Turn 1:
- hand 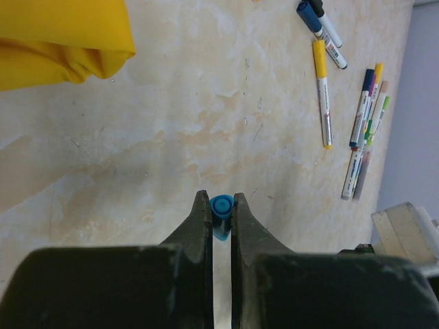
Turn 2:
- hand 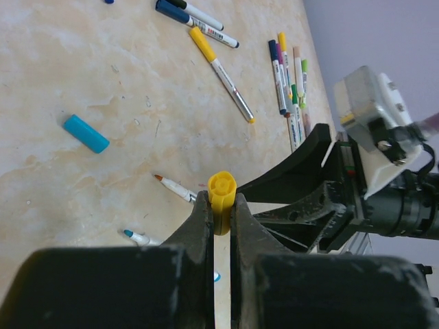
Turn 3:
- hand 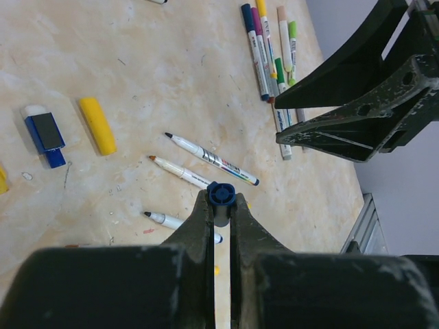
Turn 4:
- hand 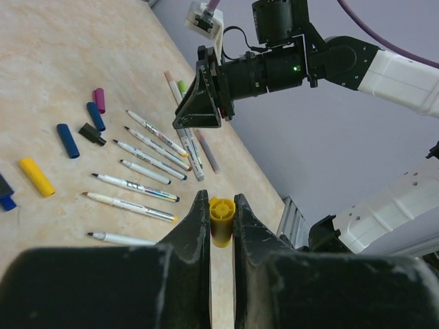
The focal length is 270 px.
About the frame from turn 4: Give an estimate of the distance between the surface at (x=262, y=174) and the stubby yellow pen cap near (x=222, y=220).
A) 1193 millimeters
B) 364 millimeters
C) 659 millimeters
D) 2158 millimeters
C)
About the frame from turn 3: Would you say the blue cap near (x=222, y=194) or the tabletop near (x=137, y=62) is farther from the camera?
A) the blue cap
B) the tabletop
B)
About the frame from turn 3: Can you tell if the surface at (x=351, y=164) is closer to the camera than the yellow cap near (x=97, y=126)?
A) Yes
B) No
B)
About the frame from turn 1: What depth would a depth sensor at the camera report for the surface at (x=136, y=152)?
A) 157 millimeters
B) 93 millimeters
A)
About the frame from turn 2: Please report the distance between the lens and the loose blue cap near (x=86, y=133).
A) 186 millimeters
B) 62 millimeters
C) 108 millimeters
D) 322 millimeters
A)
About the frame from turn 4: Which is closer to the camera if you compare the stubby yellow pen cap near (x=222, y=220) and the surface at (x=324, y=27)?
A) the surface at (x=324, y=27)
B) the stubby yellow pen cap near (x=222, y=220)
B)
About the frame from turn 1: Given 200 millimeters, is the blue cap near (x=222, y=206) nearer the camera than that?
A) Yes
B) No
A)
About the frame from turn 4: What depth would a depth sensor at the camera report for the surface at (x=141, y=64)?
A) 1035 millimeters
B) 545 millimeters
B)
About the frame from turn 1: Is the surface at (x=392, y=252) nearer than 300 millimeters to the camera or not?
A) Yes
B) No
A)
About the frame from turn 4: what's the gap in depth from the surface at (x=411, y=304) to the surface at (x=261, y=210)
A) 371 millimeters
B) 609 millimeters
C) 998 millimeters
B)
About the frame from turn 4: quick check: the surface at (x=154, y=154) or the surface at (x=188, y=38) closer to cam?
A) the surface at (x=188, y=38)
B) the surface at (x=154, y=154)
B)
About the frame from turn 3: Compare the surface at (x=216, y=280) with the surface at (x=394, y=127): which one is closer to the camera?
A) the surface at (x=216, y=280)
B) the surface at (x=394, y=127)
A)
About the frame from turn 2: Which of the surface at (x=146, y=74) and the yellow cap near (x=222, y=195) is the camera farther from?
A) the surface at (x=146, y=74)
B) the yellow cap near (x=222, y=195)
A)
